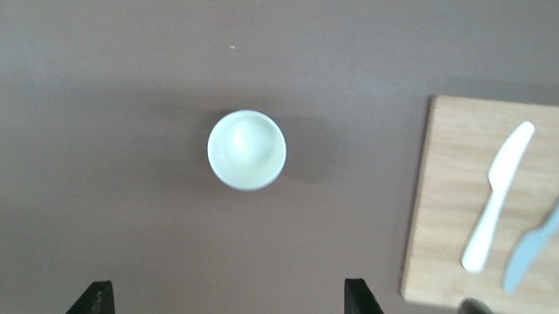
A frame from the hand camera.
**Question:** Can you tell me the distance from the gripper's fingers to the wooden cutting board at pixel (468,130) in m?
**Answer:** 0.362 metres.

